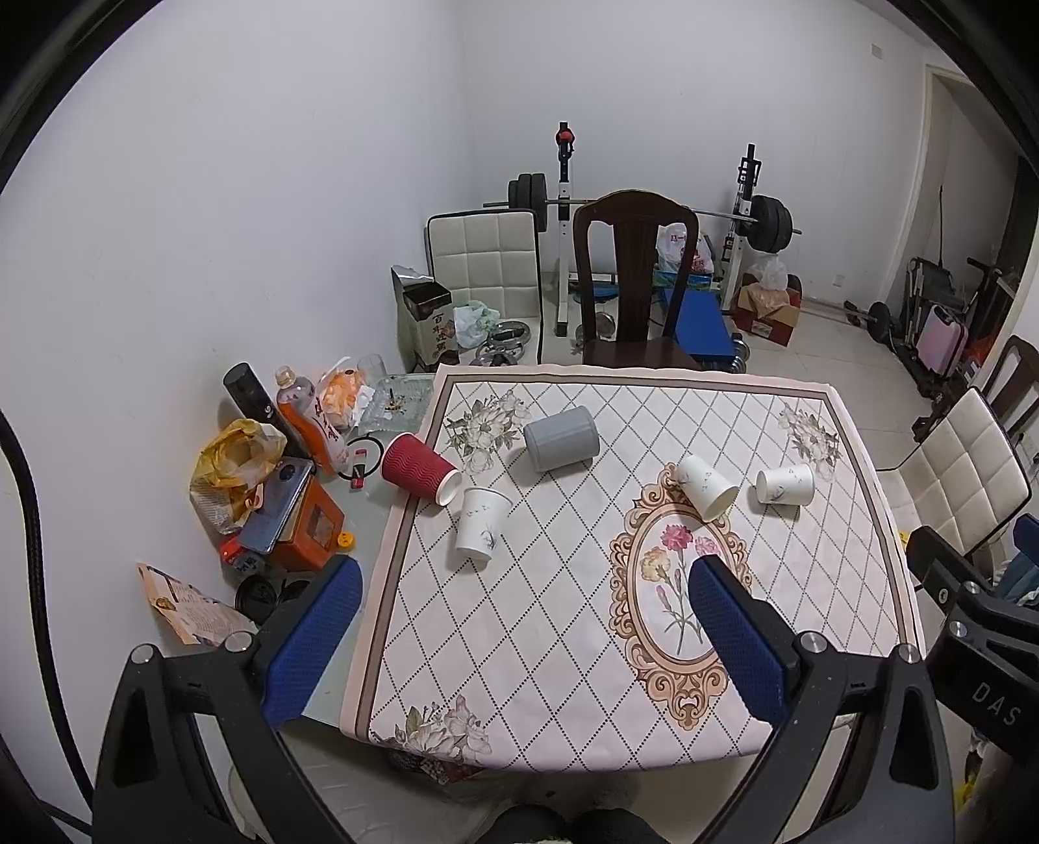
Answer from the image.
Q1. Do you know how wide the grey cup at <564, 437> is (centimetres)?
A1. Something like 8 centimetres.

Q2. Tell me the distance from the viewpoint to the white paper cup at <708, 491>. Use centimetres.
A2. The camera is 53 centimetres from the white paper cup at <708, 491>.

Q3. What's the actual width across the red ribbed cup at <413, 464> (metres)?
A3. Approximately 0.07 metres.

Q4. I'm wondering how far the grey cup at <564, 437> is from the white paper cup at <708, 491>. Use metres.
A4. approx 0.23 metres

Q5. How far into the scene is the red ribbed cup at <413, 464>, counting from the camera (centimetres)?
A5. 59 centimetres, roughly.

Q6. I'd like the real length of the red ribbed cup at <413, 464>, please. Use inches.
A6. 5 inches.

